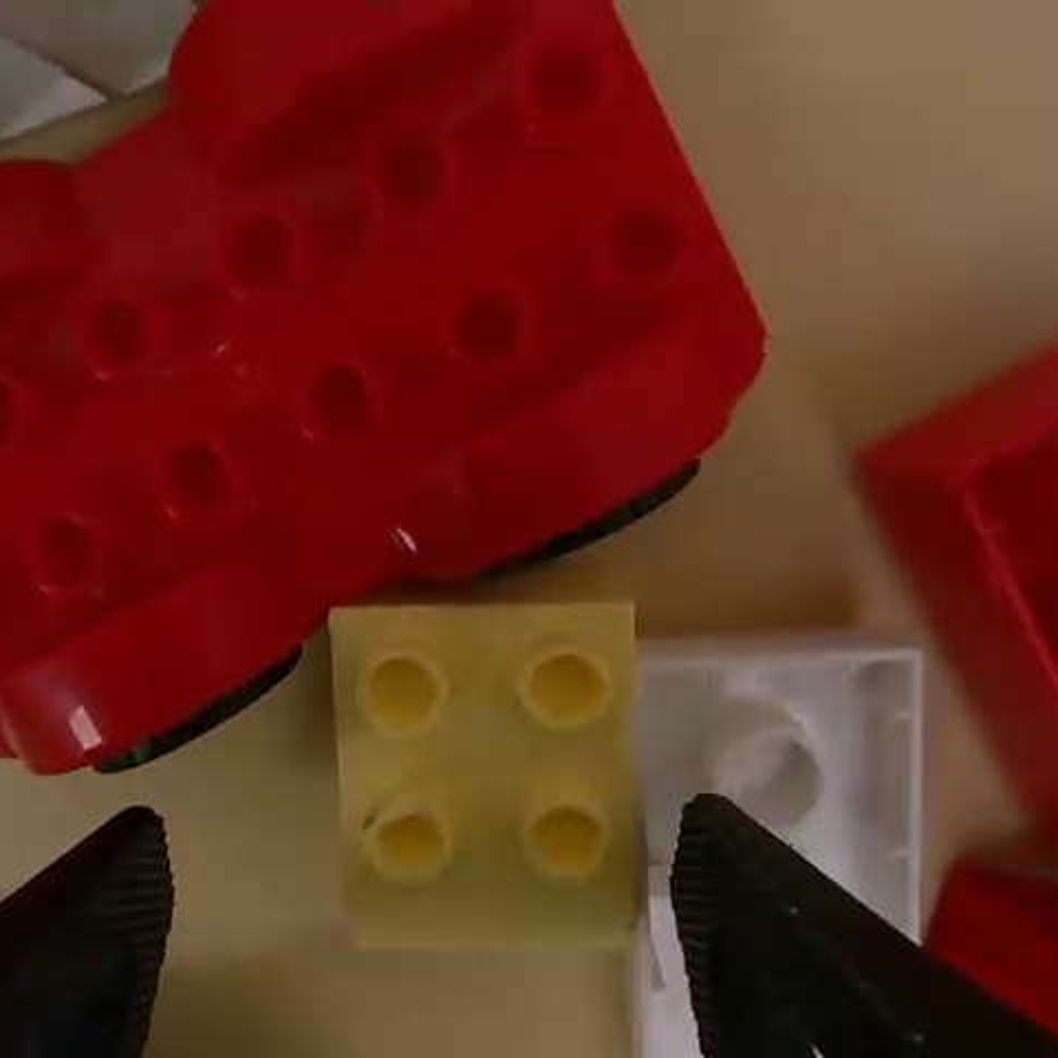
The pale yellow block at (486, 772) lies at roughly 4 in from the camera.
